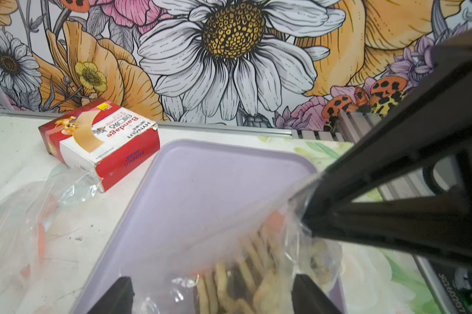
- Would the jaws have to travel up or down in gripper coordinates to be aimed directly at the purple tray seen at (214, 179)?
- down
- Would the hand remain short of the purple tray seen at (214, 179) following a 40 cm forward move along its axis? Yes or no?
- no
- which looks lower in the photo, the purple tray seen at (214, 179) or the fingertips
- the fingertips
